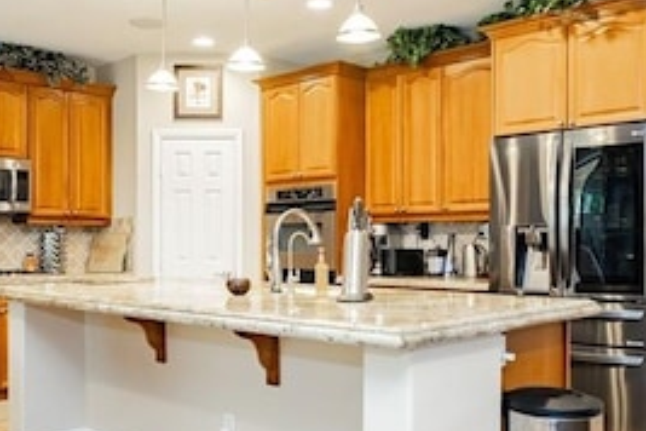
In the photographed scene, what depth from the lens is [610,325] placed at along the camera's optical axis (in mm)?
4013

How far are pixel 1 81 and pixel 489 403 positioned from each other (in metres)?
4.60

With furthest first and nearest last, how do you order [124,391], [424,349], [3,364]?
[3,364], [124,391], [424,349]

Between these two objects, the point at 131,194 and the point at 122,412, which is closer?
the point at 122,412

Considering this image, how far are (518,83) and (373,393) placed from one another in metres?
2.84

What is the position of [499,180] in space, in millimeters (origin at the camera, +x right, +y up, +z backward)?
(1023, 199, -4455)

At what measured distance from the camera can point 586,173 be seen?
4.11m

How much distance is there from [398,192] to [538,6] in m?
1.72

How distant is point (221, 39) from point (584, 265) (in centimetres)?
317

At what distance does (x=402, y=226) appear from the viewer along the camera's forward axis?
19.7 feet

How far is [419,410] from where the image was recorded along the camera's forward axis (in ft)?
6.97

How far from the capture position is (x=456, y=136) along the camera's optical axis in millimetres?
5300

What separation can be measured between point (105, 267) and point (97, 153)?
3.12ft

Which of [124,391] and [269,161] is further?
[269,161]

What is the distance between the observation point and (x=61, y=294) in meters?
3.26

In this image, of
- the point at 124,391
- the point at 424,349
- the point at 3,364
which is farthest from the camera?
the point at 3,364

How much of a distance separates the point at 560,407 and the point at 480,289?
2.47 meters

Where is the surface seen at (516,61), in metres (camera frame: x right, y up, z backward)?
(1.13, 0.90, -4.52)

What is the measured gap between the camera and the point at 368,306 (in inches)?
98.3

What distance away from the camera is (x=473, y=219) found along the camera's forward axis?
17.5ft

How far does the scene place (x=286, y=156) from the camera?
5.94 meters

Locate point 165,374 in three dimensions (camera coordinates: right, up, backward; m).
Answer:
(-0.76, -0.77, -3.53)

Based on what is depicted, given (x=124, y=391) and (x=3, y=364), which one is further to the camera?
(x=3, y=364)
